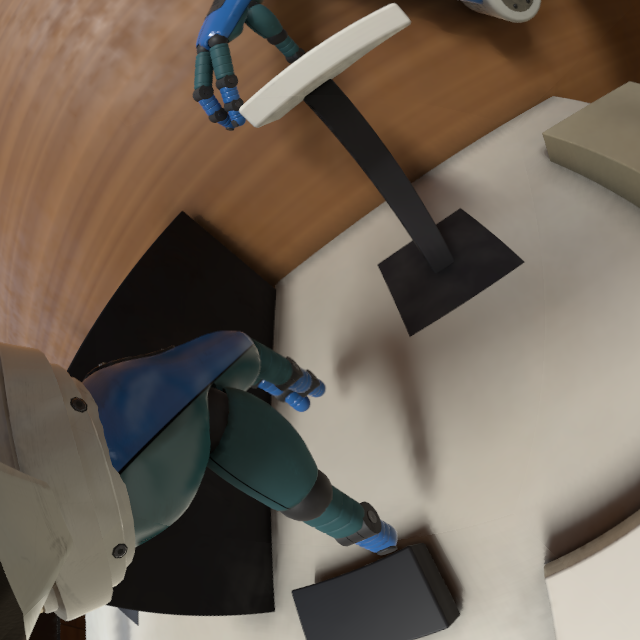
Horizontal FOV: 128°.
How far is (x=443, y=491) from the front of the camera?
0.496ft

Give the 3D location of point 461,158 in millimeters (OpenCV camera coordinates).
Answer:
(215, -245, 350)

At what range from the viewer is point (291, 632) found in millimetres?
131

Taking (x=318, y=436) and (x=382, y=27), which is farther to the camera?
(x=318, y=436)

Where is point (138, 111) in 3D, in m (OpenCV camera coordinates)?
(-0.265, -0.304, 0.279)

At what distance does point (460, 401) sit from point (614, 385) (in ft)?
0.370

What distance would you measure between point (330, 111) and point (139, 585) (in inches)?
13.64

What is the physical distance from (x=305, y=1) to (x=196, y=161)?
28.5 cm

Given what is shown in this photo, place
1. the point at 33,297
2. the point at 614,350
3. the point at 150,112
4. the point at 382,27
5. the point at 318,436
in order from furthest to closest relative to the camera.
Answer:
1. the point at 33,297
2. the point at 150,112
3. the point at 318,436
4. the point at 614,350
5. the point at 382,27

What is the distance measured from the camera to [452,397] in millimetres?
188

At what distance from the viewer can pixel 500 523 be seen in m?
0.114

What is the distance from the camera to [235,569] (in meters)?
0.160

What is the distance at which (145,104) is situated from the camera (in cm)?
27.5

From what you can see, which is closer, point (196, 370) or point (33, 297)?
point (196, 370)

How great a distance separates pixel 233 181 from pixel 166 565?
45.5cm

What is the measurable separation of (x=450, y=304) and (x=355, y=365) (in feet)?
0.348

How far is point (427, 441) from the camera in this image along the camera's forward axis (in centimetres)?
18.1

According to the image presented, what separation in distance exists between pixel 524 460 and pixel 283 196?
0.428 metres

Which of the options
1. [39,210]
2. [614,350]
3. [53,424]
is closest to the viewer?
[53,424]

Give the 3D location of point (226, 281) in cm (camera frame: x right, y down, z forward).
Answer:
(-13.0, -5.4, 38.3)

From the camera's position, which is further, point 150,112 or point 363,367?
point 150,112

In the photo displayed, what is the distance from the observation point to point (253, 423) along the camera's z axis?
3.12 inches

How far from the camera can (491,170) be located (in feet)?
0.952
